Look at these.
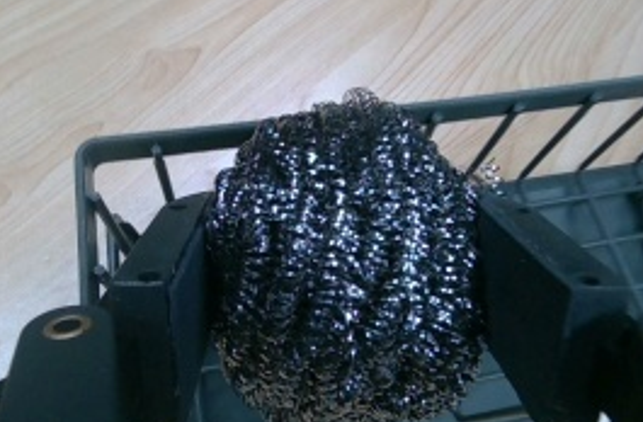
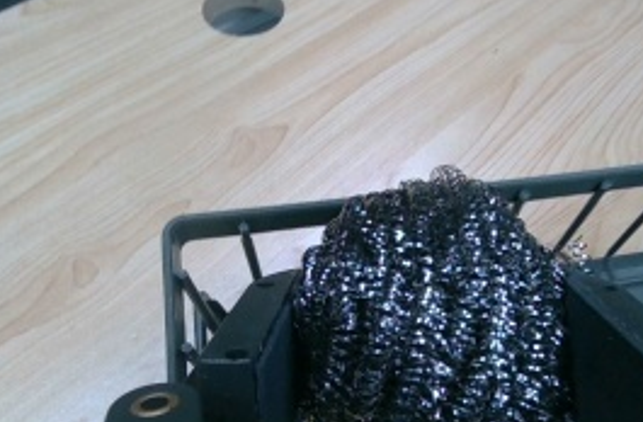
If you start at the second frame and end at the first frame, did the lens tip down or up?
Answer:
down
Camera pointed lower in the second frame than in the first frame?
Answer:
no
